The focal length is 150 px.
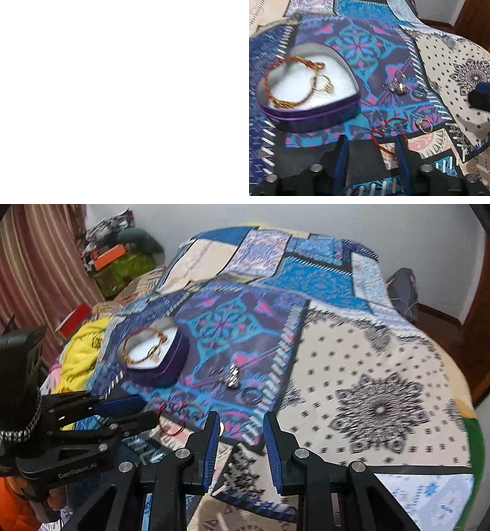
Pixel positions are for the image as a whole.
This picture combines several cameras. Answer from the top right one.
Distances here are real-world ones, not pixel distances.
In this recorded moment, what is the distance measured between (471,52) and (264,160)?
38.7 centimetres

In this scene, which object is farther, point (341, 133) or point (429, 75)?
point (429, 75)

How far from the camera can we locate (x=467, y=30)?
161.5cm

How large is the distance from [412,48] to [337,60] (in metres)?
0.140

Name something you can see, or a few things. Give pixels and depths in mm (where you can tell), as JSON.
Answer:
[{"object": "bedspread", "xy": [459, 59], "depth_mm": 276}, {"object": "heart-shaped box", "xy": [312, 114], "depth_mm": 119}, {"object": "gold band", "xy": [424, 126]}, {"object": "silver ring", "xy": [418, 95]}, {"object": "red thread bracelet", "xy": [386, 132]}, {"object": "braided bangle", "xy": [289, 82]}]

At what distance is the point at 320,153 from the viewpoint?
0.122m

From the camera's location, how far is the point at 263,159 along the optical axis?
108 mm

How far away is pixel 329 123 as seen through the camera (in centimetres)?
13.6

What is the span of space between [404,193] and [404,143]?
4.7cm

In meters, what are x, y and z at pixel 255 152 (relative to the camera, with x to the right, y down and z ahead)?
(-0.110, 0.051, 0.110)

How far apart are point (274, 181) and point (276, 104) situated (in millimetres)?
76

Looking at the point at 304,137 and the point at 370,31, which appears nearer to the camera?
the point at 304,137

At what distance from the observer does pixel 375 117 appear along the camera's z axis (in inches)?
6.30

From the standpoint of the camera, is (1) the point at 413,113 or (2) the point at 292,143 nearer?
(2) the point at 292,143

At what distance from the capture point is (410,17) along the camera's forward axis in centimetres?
54.9

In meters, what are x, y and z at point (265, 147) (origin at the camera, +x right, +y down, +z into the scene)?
(-0.097, 0.045, 0.114)

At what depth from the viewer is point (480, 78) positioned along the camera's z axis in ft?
0.751

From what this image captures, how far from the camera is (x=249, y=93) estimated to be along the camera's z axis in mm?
143
